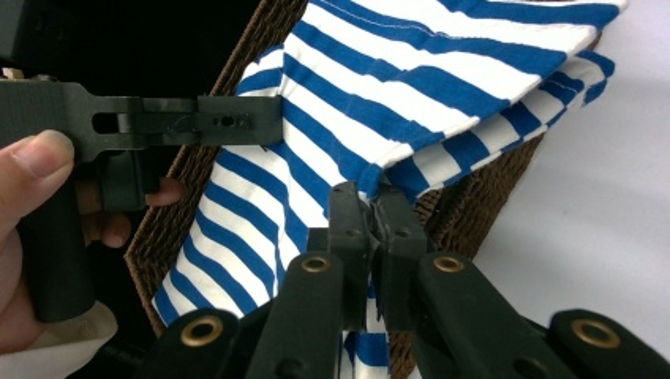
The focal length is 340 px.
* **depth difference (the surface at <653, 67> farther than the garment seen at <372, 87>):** 80 mm
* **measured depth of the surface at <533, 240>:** 231 mm
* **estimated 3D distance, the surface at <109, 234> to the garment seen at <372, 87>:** 146 mm
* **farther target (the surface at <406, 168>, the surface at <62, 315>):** the surface at <62, 315>
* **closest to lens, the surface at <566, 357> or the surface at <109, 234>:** the surface at <566, 357>
